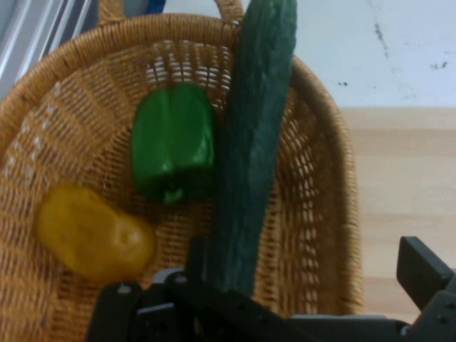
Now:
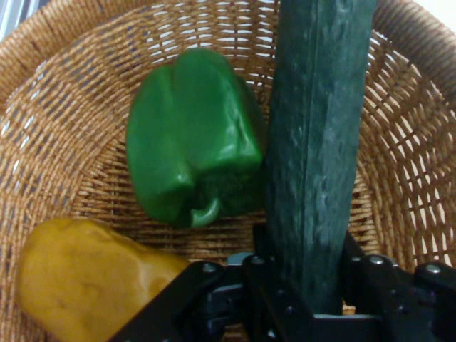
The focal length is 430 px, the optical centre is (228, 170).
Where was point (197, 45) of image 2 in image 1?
[181, 73]
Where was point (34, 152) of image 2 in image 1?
[55, 135]
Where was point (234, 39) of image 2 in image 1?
[206, 73]
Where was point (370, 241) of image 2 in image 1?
[276, 228]
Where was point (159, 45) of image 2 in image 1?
[153, 70]
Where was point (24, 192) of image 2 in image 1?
[44, 162]
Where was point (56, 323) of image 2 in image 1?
[58, 250]
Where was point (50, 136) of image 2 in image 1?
[67, 125]
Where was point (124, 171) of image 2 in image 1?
[116, 157]
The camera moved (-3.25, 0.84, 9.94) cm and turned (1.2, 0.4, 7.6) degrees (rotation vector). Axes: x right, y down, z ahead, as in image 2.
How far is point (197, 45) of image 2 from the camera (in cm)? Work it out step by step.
Same point in image 1: (181, 73)
Lens distortion: small
Corrected for the turn = (181, 73) rotated by (-1.2, -0.4, -7.6) degrees = (166, 90)
Disparity in y = 90 - 45 = 45 px
Pixels from centre = 90 - 170 = -80 px
Depth = (focal length · move down - pixels from centre · move ahead) / disparity = (430 · 0.84 - (-80) · 9.94) / 45 = (361.2 - (-795.2)) / 45 = 1156.4 / 45 = 25.7 cm
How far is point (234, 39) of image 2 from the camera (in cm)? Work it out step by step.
Same point in image 1: (206, 73)
Lens distortion: small
Corrected for the turn = (206, 73) rotated by (-1.2, -0.4, -7.6) degrees = (191, 86)
Disparity in y = 86 - 39 = 47 px
Pixels from centre = 86 - 170 = -84 px
Depth = (focal length · move down - pixels from centre · move ahead) / disparity = (430 · 0.84 - (-84) · 9.94) / 47 = (361.2 - (-834.96)) / 47 = 1196.16 / 47 = 25.5 cm
